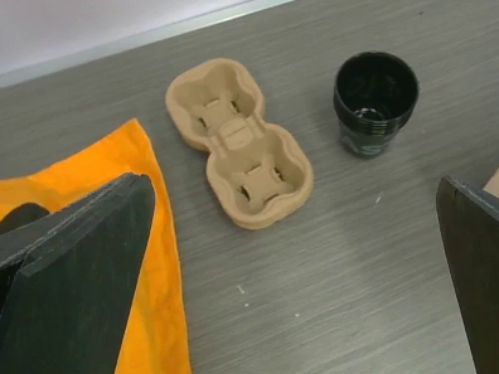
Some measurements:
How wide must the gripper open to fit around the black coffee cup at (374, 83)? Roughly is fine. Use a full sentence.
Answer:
A grasp on the black coffee cup at (374, 83) requires a jaw opening of about 9 centimetres.
